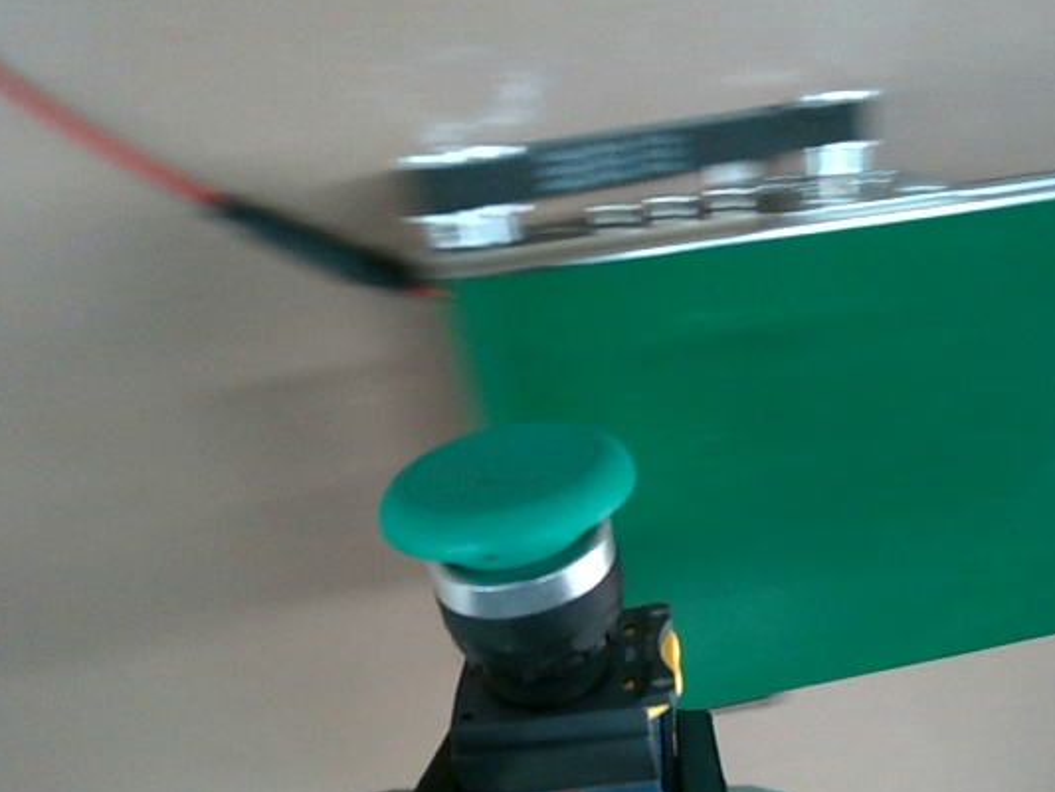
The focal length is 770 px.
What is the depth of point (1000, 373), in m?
0.21
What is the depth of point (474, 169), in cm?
17.3
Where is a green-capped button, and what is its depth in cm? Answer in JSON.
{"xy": [503, 495], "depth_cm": 11.5}
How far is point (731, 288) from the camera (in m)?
0.19
